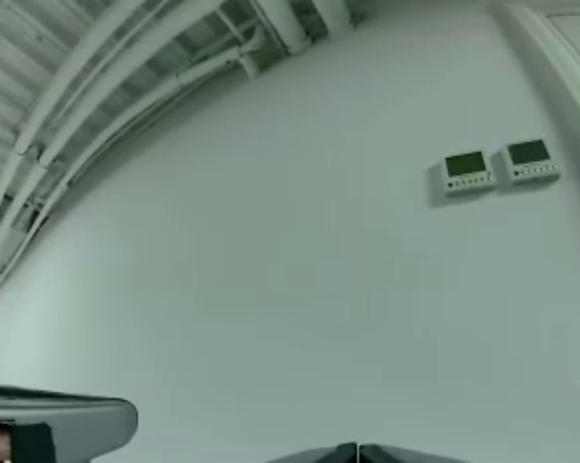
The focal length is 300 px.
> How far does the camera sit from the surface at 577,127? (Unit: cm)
38.9
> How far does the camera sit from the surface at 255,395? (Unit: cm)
50.0
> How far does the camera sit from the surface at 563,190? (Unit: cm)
36.7
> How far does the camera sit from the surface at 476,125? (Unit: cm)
52.4
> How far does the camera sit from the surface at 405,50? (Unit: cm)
77.7
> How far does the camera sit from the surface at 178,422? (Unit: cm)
57.8
